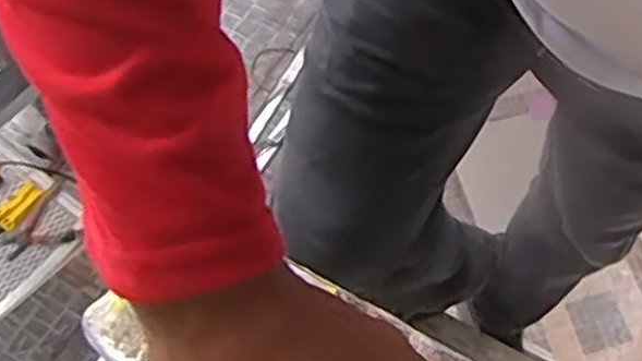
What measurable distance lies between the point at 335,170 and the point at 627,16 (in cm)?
25.7

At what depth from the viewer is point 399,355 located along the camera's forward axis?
0.332 metres

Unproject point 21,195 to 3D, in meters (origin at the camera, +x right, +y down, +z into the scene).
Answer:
(-0.664, 0.029, 1.861)

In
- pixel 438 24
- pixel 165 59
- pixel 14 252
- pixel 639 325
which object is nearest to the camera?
pixel 165 59

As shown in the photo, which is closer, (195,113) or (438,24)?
(195,113)

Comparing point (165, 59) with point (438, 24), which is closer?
point (165, 59)

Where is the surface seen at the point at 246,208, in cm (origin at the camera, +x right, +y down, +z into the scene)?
(-2.7, 1.0, 30.1)

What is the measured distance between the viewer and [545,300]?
3.564 ft

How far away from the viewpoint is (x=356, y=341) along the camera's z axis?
31.5 cm

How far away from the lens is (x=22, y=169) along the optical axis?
1891mm

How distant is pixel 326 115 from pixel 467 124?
4.29 inches

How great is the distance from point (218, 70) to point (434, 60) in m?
0.296

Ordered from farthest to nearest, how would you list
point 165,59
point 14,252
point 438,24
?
point 14,252 > point 438,24 > point 165,59

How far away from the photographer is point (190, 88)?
28.9cm

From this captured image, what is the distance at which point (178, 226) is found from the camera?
11.51 inches

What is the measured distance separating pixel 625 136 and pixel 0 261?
1.480 metres

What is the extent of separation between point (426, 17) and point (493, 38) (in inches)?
2.16

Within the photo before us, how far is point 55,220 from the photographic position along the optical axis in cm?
175.6

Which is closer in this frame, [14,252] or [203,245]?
[203,245]

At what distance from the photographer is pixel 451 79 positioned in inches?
22.48

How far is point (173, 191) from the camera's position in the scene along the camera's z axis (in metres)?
0.290

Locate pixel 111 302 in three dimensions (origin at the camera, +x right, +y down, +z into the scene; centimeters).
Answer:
(-9.6, 5.6, 38.9)

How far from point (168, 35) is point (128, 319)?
0.149 meters
